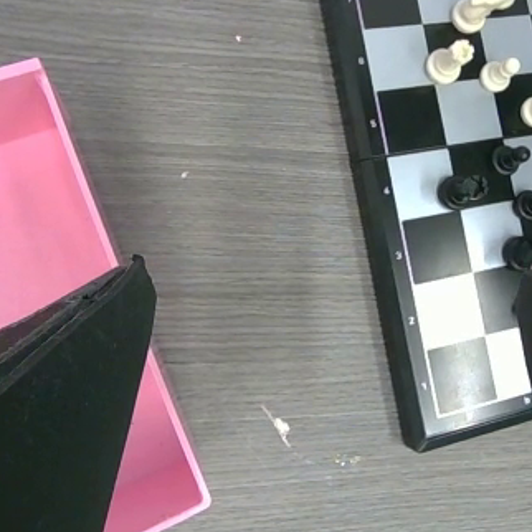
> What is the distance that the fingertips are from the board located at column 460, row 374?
18.2 centimetres
